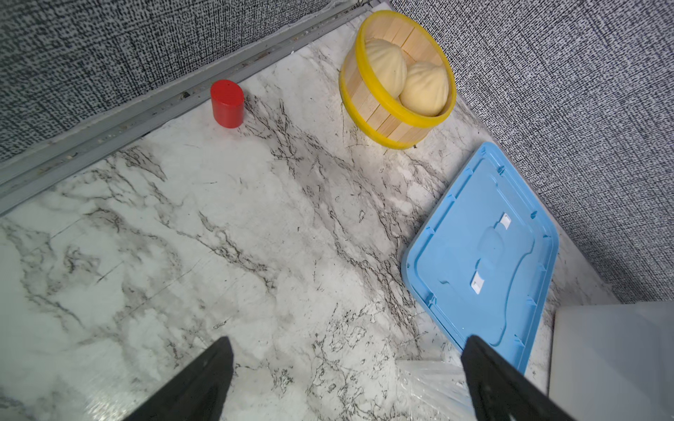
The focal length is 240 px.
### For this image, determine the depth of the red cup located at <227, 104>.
228 mm

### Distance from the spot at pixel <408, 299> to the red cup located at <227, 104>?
290 mm

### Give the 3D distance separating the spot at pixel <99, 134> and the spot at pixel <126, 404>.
243 mm

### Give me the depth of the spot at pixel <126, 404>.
177 mm

